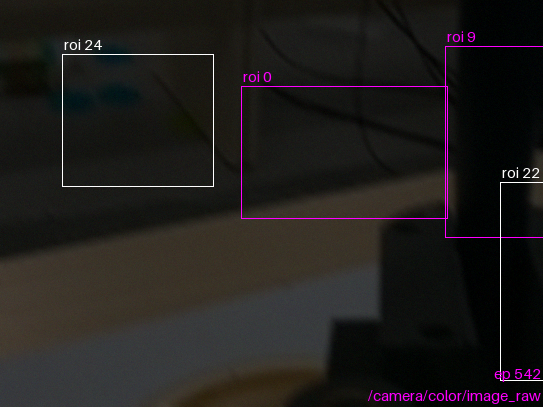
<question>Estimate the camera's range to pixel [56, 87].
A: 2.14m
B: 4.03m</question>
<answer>A: 2.14m</answer>
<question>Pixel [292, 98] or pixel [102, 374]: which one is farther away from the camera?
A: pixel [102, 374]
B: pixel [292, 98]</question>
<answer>B: pixel [292, 98]</answer>
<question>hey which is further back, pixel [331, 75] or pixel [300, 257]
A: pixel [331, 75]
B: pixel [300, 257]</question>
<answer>A: pixel [331, 75]</answer>
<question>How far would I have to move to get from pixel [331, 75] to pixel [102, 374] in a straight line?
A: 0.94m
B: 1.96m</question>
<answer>B: 1.96m</answer>
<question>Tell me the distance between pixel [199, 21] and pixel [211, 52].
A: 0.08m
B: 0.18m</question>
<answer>B: 0.18m</answer>
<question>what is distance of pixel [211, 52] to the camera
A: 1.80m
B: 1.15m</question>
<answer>A: 1.80m</answer>
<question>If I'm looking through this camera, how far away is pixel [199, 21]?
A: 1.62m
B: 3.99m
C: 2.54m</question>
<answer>A: 1.62m</answer>
